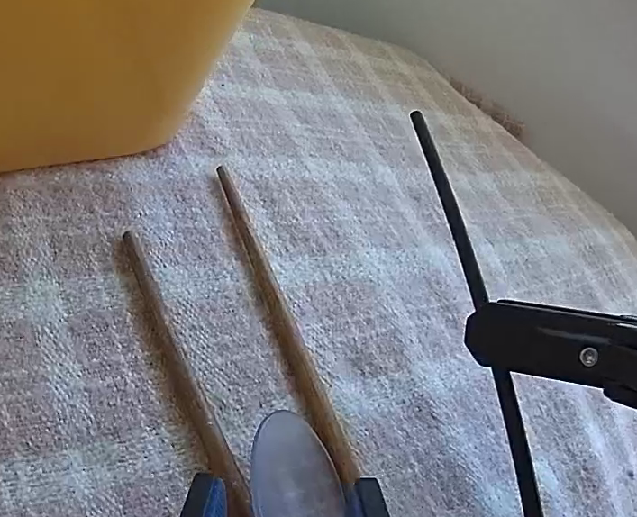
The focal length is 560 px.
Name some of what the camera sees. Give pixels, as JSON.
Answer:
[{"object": "clear spoon", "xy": [302, 496]}]

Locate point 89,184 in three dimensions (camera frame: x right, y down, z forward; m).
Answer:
(-0.072, -0.026, 0.165)

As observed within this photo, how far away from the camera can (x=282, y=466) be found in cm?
13.9

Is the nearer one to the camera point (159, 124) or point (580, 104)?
point (159, 124)

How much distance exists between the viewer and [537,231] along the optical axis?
0.29m

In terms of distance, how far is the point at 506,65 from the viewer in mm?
400

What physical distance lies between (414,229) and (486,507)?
11.9 cm

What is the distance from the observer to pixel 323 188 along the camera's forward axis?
220mm

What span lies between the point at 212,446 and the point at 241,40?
208mm

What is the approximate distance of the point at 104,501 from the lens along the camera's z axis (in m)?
0.11

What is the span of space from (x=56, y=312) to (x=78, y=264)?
0.02 metres

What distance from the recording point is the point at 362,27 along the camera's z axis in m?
0.40

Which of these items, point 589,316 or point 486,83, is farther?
point 486,83

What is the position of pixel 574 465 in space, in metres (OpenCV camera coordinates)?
(0.107, 0.080, 0.198)

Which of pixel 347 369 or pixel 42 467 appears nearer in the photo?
pixel 42 467

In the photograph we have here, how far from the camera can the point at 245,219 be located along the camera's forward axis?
18.6cm

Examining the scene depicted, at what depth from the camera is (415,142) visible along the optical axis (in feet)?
0.93

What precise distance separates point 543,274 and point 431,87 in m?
0.14
